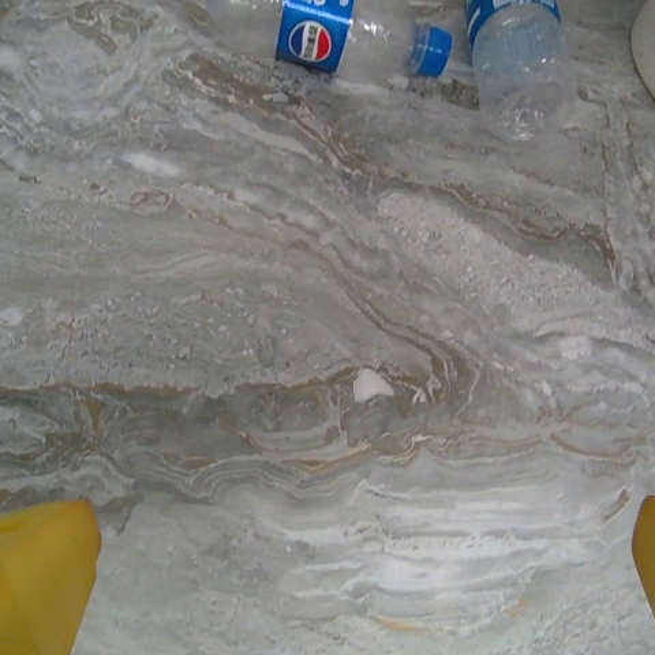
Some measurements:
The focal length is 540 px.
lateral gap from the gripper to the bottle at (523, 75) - 103 mm right
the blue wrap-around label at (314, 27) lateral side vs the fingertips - left
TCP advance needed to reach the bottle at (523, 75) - 312 mm
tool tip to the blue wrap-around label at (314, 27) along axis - 306 mm
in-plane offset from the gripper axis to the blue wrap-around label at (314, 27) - 30 mm left and 98 mm up
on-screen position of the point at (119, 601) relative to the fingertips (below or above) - below
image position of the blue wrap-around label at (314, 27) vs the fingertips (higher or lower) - higher
